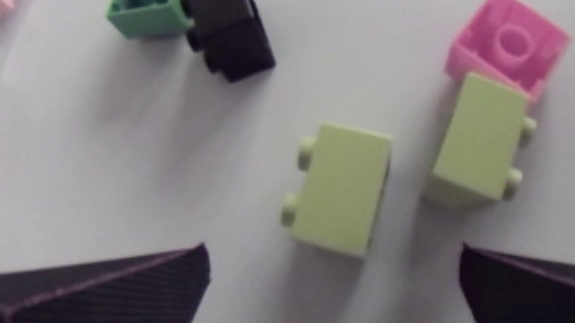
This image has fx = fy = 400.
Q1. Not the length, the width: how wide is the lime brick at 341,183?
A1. 2.0 centimeters

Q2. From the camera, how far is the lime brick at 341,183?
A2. 9.9 centimeters

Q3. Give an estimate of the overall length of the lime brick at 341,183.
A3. 3.1 centimeters

